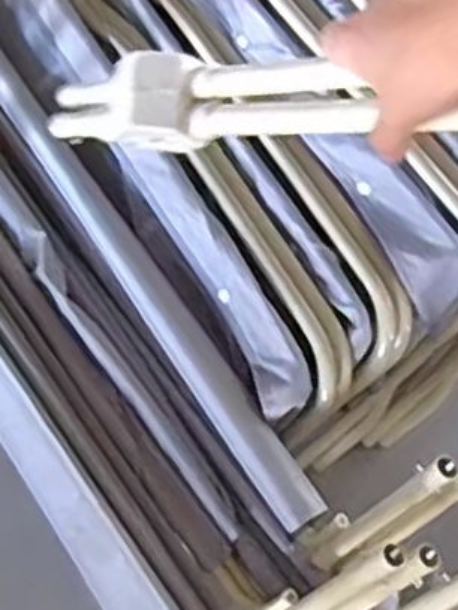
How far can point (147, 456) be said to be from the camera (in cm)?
94.0

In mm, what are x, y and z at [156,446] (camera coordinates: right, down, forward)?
(-72, 137, 940)

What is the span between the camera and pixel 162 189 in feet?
3.069

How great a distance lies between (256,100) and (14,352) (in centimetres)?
48.8

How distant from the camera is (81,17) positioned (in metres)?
0.999

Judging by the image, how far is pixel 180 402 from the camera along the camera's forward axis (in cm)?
95.1

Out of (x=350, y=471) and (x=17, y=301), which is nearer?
(x=17, y=301)

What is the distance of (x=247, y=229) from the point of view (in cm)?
91.7

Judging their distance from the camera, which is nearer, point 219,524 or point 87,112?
point 87,112

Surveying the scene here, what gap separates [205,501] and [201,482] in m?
0.018

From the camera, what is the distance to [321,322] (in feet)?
2.946

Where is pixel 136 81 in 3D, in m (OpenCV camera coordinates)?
(-0.056, -0.137, 0.557)

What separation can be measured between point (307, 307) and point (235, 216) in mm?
115

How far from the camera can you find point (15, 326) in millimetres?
958

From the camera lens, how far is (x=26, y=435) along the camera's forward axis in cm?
96.3

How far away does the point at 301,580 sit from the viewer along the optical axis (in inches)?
36.00

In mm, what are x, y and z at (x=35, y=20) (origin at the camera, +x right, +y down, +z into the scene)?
(-218, -319, 1011)

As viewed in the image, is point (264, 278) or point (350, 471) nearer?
point (264, 278)

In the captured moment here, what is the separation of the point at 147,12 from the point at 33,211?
25.0 centimetres

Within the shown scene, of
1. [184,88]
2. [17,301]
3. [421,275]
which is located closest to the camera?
[184,88]

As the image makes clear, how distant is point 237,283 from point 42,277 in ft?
0.685

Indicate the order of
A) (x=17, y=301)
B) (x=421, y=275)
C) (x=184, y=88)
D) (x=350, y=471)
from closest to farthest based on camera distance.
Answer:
(x=184, y=88)
(x=421, y=275)
(x=17, y=301)
(x=350, y=471)

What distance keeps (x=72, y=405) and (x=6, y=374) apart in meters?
0.073
